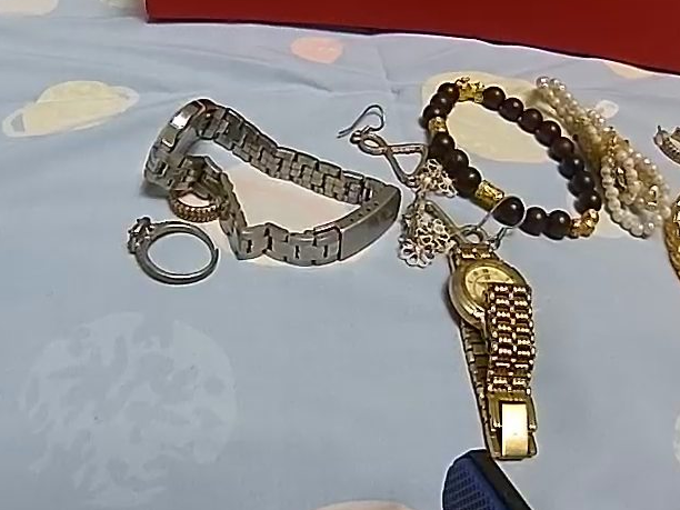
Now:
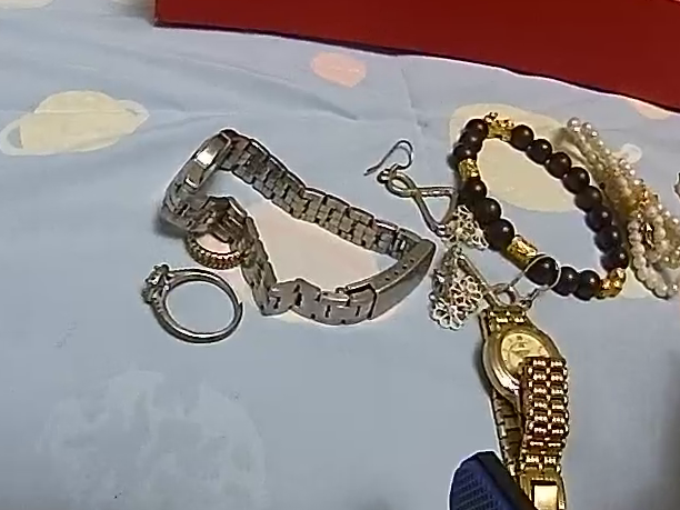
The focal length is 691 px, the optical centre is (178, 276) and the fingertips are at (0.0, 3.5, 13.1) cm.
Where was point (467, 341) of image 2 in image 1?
[435, 278]
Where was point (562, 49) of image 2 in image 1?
[538, 18]
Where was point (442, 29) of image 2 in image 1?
[420, 7]
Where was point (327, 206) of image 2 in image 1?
[298, 162]
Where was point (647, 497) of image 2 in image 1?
[625, 420]
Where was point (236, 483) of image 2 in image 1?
[206, 407]
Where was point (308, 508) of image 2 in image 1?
[274, 428]
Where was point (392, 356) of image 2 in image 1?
[361, 292]
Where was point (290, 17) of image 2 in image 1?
[274, 6]
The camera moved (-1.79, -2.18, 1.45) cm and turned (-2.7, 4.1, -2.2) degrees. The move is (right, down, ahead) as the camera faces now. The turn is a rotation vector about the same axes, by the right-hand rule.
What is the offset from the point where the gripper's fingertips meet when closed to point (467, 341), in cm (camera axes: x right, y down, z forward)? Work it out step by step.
Same point in image 1: (435, 278)
Lens distortion: large, but it mostly cancels out here
Corrected for the turn = (435, 278) rotated by (2.7, -4.1, 2.2) degrees = (381, 254)
Disparity in y = 254 − 341 = -87 px
Pixels from centre = 254 − 276 = -22 px
Depth = (focal length × move down − pixels from centre × move ahead) ÷ disparity = (691 × (-2.18) − (-22) × 1.45) ÷ (-87) = (-1506.38 − (-31.9)) ÷ (-87) = -1474.48 ÷ (-87) = 16.9 cm
Right of the camera ≈ 7.6 cm
Down from the camera ≈ 1.7 cm
From the fingertips = (right, down, depth) − fingertips = (7.6, 1.7, 16.9) − (0.0, 3.5, 13.1) = (7.6, -1.8, 3.8) cm
If I closed now, would that point be between the fingertips? no
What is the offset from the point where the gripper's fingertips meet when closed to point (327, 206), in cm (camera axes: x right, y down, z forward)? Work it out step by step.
Same point in image 1: (298, 162)
Lens distortion: small
Corrected for the turn = (298, 162) rotated by (2.7, -4.1, 2.2) degrees = (253, 133)
Disparity in x = 253 − 327 = -74 px
Pixels from centre = 253 − 178 = 75 px
Depth = (focal length × move right − pixels from centre × move ahead) ÷ disparity = (691 × (-1.79) − 75 × 1.45) ÷ (-74) = (-1236.89 − 108.75) ÷ (-74) = -1345.64 ÷ (-74) = 18.2 cm
Right of the camera = (x − centre x) × depth ÷ focal length = (327 − 178) × 18.2 ÷ 691 = 3.9 cm
Down from the camera = (y − centre y) × depth ÷ focal length = (206 − 276) × 18.2 ÷ 691 = -1.8 cm
From the fingertips = (right, down, depth) − fingertips = (3.9, -1.8, 18.2) − (0.0, 3.5, 13.1) = (3.9, -5.3, 5.1) cm
If I closed now, would that point be between the fingertips? no
